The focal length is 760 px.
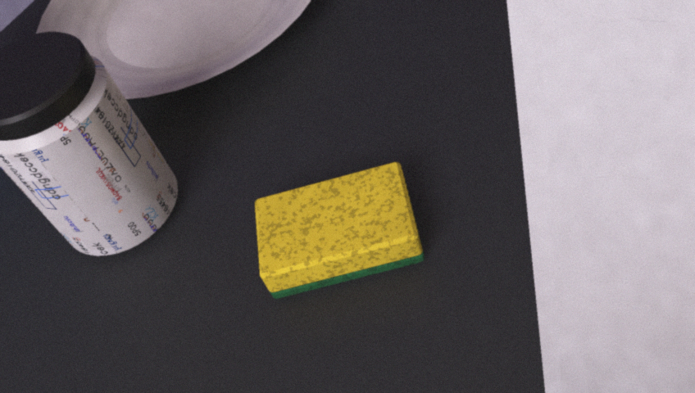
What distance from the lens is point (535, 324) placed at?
37.9cm

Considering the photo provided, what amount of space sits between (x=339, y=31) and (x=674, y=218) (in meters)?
0.372

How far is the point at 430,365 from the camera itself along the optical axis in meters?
0.379

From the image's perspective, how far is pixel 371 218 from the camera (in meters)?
0.415

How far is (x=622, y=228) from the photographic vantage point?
0.784 feet

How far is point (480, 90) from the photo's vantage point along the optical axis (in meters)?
0.490

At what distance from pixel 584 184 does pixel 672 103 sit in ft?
0.130

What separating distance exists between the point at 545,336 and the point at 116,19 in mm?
476

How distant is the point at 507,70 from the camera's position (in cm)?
49.6

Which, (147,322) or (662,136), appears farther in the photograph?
(147,322)

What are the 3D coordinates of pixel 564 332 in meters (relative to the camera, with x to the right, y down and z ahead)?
(0.085, 0.053, 0.298)

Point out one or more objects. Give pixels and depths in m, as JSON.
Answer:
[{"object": "sponge", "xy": [336, 231], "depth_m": 0.415}]

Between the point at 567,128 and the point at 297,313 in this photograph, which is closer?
the point at 567,128

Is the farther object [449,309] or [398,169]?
[398,169]

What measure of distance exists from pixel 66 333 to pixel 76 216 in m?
0.070

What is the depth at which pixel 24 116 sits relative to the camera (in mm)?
385

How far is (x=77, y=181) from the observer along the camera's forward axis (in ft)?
1.378

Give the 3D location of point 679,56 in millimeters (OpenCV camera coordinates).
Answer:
(80, -34, 182)
